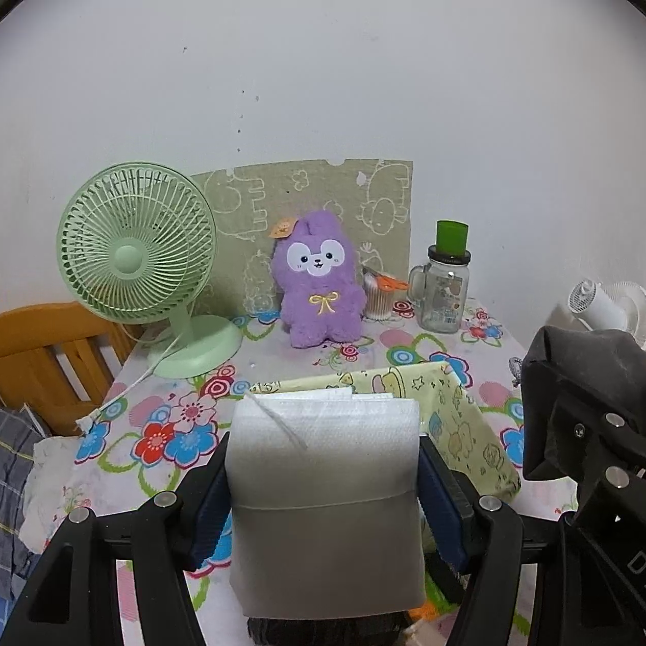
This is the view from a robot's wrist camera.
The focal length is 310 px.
The actual distance between the purple plush seen at (314,263) and the green desk fan seen at (138,231) is close to 26.6 cm.
Of the green desk fan and the purple plush, the one sitting further away is the purple plush.
Measured across, the purple plush comes to 12.0 cm.
